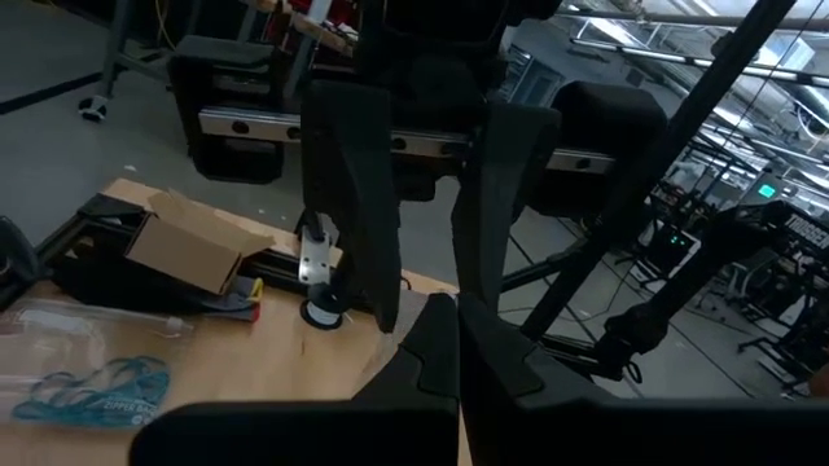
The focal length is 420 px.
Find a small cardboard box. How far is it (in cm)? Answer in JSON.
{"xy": [188, 245], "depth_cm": 45.4}
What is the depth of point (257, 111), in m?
0.16
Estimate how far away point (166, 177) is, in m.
2.19
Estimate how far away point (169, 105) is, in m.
3.02
